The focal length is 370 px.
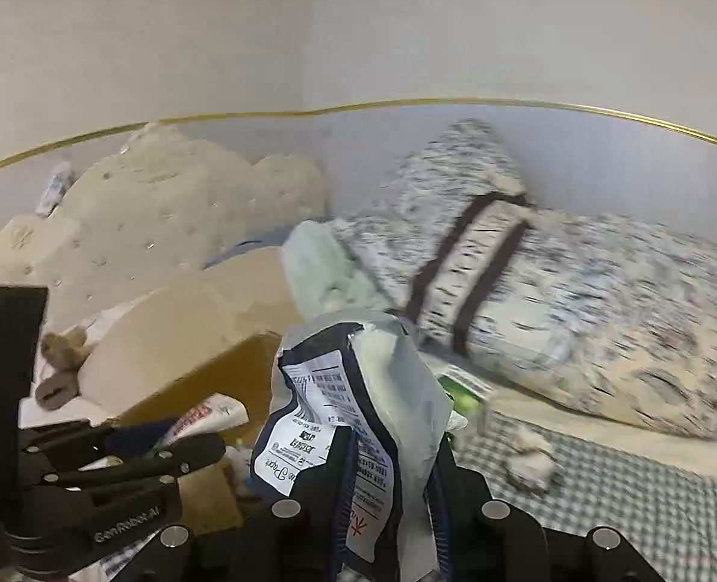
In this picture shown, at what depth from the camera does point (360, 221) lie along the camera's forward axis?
798 millimetres

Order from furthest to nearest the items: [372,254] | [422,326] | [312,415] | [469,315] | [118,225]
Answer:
1. [118,225]
2. [372,254]
3. [422,326]
4. [469,315]
5. [312,415]

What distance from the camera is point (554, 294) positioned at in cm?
53.6

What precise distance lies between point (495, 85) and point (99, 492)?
145.3 cm

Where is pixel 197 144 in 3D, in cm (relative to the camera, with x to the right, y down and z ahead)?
(-63.0, -58.4, 127.8)

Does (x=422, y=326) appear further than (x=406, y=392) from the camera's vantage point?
Yes

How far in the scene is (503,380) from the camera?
62.4cm

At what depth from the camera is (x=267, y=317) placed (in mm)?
713

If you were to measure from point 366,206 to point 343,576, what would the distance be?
3.569ft

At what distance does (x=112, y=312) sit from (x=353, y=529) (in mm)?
1161

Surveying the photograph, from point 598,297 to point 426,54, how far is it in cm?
122.0

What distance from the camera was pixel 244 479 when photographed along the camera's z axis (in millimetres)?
376

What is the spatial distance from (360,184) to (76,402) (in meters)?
1.409

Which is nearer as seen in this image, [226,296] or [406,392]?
[406,392]

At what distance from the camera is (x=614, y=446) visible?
42.7 centimetres

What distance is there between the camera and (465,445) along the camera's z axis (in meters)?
0.476

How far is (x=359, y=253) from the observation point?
74.9 cm

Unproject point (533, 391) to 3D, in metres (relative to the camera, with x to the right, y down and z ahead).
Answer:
(0.290, 0.161, 0.551)

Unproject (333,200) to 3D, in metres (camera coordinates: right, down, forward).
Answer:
(-0.124, -0.446, 1.786)

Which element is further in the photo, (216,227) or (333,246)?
(216,227)

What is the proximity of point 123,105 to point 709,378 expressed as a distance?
1.774m

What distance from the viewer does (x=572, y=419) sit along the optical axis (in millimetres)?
501

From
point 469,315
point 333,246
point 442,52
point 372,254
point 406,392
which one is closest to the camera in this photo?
point 406,392
